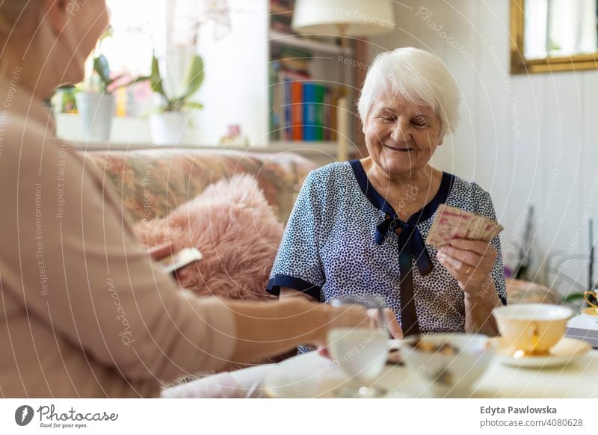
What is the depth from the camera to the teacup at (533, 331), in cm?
72.0
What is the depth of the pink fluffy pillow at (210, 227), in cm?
113.4
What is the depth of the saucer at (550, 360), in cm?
70.1
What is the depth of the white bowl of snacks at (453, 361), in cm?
65.0
